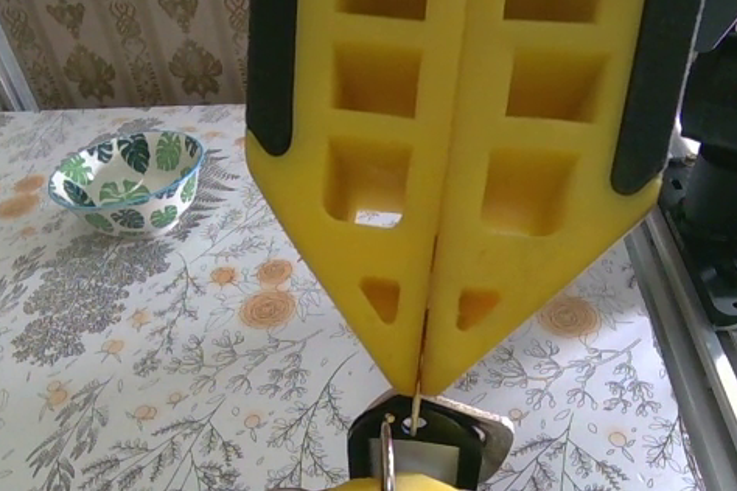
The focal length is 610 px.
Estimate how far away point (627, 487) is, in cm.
30.0
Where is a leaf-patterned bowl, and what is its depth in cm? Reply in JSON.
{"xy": [131, 185], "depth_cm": 53.5}
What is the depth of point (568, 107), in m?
0.076
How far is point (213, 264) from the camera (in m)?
0.468
